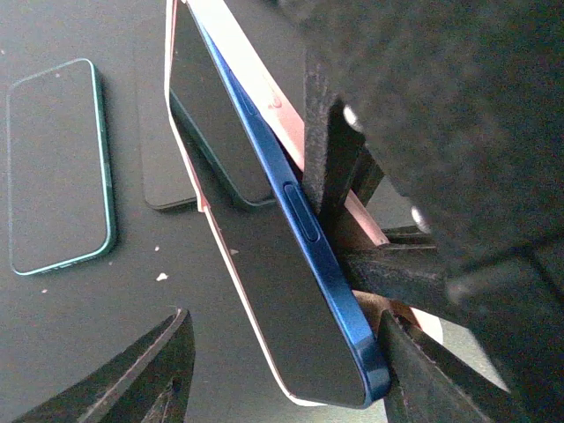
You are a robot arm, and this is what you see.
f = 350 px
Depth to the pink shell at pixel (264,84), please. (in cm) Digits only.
10.1
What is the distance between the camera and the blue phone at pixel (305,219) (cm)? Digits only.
9.0
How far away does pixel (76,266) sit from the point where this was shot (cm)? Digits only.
21.5
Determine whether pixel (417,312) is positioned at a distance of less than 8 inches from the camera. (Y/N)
Y
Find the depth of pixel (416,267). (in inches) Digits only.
2.6
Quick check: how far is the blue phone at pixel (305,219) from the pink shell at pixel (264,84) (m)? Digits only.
0.042
